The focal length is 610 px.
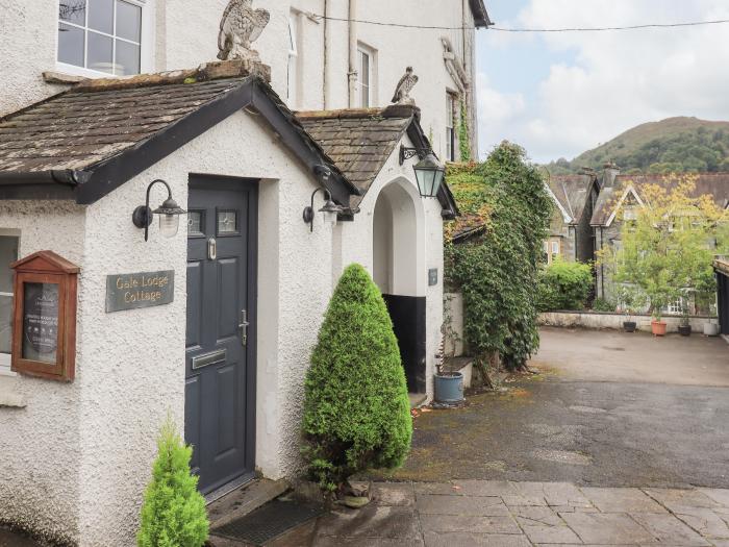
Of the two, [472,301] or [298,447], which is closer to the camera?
[298,447]

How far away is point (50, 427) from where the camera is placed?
3.94 metres

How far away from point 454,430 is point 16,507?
5.76 meters

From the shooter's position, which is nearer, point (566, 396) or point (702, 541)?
point (702, 541)

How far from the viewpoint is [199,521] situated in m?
3.80

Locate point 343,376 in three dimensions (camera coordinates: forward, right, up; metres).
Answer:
(5.43, -0.19, -0.92)

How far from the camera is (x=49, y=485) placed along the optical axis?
3.93m

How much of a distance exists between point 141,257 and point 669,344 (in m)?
20.7

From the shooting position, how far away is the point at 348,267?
5.77 m

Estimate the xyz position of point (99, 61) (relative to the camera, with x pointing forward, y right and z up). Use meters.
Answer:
(6.33, -2.75, 2.19)

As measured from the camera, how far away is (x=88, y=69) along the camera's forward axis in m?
6.16

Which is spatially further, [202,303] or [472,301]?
[472,301]

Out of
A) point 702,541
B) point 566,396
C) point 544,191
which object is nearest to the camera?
point 702,541

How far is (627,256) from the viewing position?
2766 cm

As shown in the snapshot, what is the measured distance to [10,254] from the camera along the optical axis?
439 cm

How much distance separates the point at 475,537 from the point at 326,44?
9.41 m

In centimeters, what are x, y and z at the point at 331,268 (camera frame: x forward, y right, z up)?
(688, -37, 6)

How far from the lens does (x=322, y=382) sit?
556cm

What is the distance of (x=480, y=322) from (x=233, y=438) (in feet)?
23.6

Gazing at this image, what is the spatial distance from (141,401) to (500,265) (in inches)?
356

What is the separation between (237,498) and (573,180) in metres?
41.0

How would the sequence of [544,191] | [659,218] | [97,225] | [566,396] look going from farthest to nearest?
[659,218], [544,191], [566,396], [97,225]

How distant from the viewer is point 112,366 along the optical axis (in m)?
4.04
